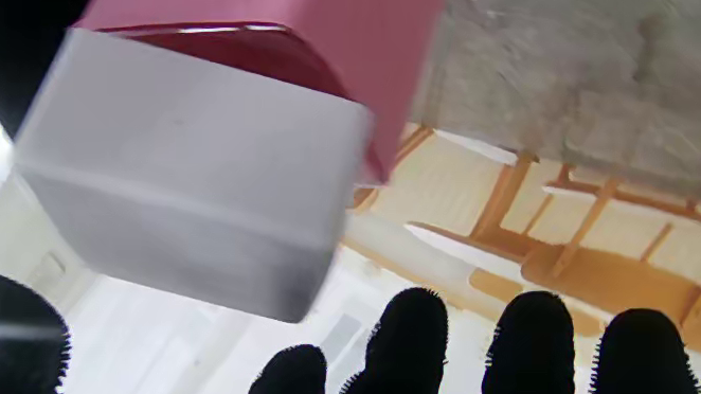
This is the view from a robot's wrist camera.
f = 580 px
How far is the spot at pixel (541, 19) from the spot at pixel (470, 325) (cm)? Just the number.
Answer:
28.7
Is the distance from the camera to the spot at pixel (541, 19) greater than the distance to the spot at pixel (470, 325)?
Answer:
No
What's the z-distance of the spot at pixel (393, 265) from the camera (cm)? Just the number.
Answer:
64.2
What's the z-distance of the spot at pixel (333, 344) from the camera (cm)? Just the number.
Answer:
61.7
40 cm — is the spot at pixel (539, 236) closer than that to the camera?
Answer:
No
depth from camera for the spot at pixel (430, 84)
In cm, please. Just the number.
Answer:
56.7
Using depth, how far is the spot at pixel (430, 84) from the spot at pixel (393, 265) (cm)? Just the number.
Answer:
19.9
